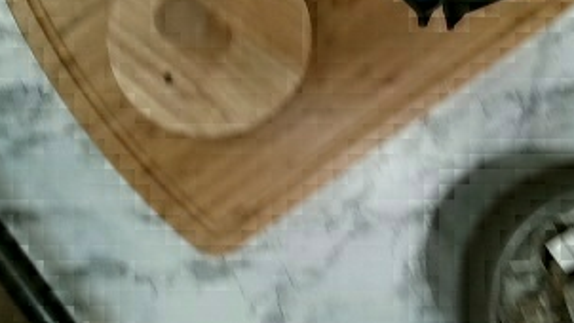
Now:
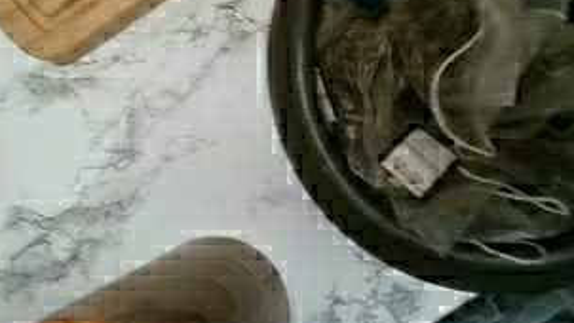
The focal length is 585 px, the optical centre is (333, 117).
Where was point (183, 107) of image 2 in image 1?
[319, 284]
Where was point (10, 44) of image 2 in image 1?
[179, 241]
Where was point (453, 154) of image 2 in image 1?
out of view
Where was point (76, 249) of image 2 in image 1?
out of view
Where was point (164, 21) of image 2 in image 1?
[301, 217]
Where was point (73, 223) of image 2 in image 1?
out of view
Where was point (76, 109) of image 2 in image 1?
[232, 288]
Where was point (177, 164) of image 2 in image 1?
out of view
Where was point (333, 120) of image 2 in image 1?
out of view
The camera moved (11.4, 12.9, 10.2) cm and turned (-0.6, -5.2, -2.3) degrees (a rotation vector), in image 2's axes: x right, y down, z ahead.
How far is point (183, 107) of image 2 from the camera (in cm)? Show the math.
Match in image 1: (319, 284)
Lens distortion: small
Without the rotation = (319, 284) rotated by (0.6, 5.2, 2.3) degrees = (366, 278)
Parallax in x = 366 − 183 = 183 px
Pixels from centre = 366 − 333 = 33 px
Depth = (focal length × move right − pixels from centre × move ahead) ÷ parallax = (585 × 11.4 − 33 × 10.2) ÷ 183 = (6669 − 336.6) ÷ 183 = 6332.4 ÷ 183 = 34.6 cm
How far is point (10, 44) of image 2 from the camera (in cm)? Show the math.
Match in image 1: (179, 241)
Lens distortion: small
Without the rotation = (179, 241) rotated by (0.6, 5.2, 2.3) degrees = (230, 227)
Parallax in x = 230 − 10 = 220 px
Pixels from centre = 230 − 333 = -103 px
Depth = (focal length × move right − pixels from centre × move ahead) ÷ parallax = (585 × 11.4 − (-103) × 10.2) ÷ 220 = (6669 − (-1050.6)) ÷ 220 = 7719.6 ÷ 220 = 35.1 cm
